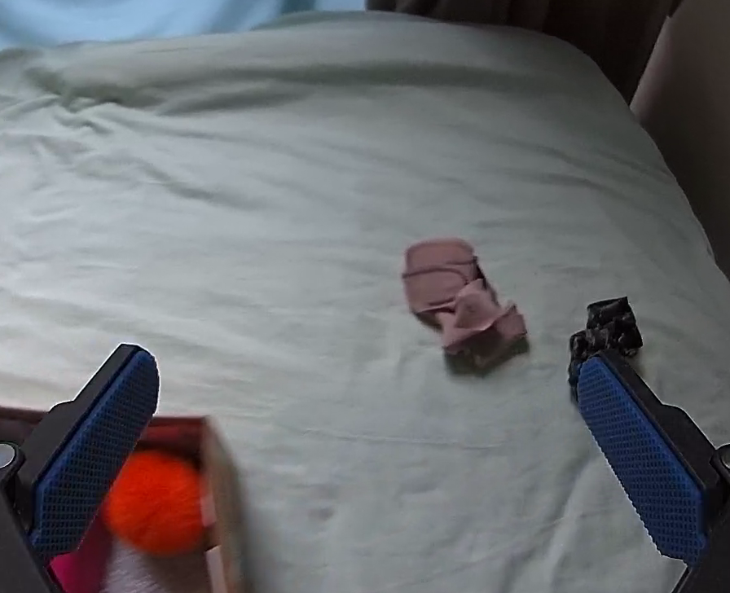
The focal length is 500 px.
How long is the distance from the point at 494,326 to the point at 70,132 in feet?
1.74

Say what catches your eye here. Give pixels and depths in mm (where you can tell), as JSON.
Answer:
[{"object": "cardboard box", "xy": [228, 533]}, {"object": "orange ball", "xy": [153, 498], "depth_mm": 276}, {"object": "pink folded cloth", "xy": [462, 305], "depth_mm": 411}, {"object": "black patterned cloth", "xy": [607, 333], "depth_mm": 407}]

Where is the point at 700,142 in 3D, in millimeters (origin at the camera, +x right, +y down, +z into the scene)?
(554, -232, 664)

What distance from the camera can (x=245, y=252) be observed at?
465 millimetres

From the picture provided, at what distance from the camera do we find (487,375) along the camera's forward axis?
42.0 cm

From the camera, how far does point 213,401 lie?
15.15 inches

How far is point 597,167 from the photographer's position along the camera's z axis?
1.867ft

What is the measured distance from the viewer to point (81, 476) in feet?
0.25

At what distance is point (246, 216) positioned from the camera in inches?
19.16

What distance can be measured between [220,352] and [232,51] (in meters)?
0.40

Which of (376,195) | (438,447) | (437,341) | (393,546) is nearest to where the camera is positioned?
(393,546)

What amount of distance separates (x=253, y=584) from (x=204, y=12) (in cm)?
84.3

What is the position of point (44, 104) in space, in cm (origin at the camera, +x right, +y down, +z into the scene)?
(-43.2, -23.8, 53.6)

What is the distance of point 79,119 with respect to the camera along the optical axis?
1.733 ft

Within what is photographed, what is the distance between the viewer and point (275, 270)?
1.499 ft

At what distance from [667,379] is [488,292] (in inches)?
8.18

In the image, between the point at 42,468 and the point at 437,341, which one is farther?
the point at 437,341

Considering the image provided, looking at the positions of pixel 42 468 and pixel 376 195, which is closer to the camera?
pixel 42 468
